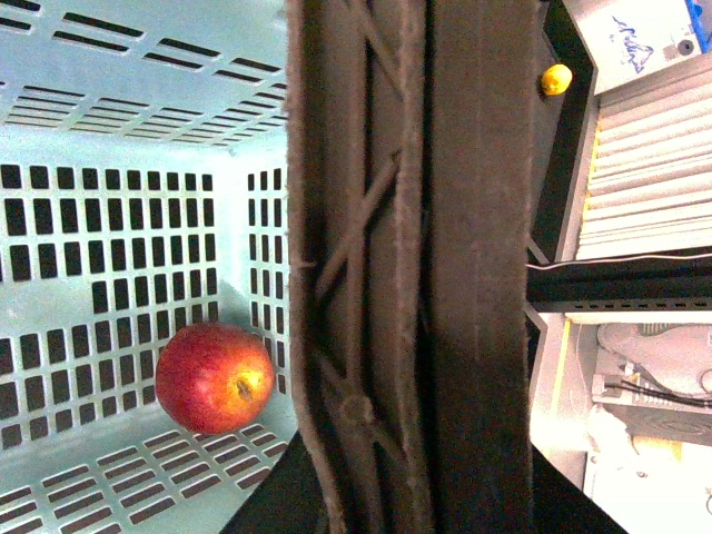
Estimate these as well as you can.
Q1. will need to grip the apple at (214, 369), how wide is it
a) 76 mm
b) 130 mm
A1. a)

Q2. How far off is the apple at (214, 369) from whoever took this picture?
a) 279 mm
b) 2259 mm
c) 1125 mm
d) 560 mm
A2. a)

